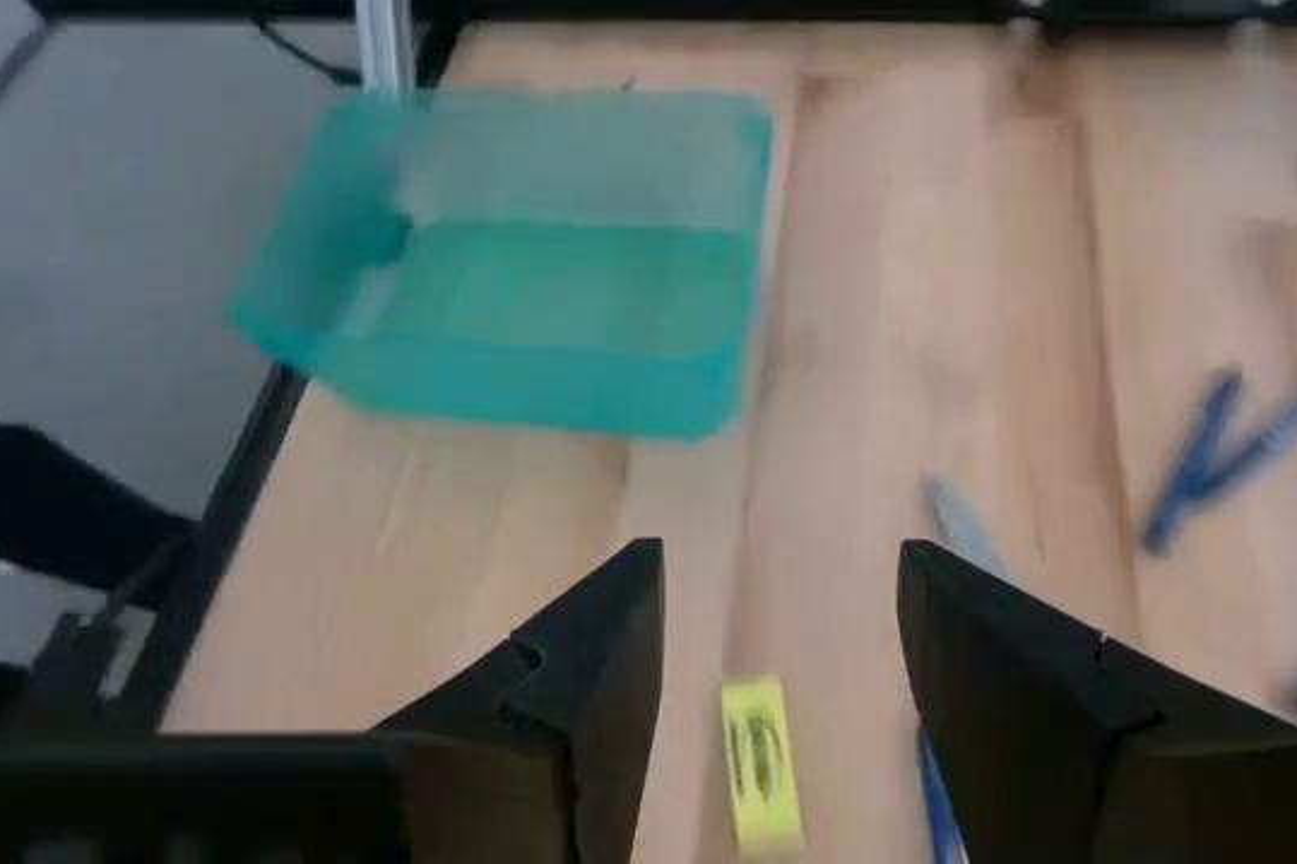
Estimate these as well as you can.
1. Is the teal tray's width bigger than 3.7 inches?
yep
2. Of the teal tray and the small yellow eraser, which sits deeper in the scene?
teal tray
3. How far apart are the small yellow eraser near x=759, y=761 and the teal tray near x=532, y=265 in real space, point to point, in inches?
9.1
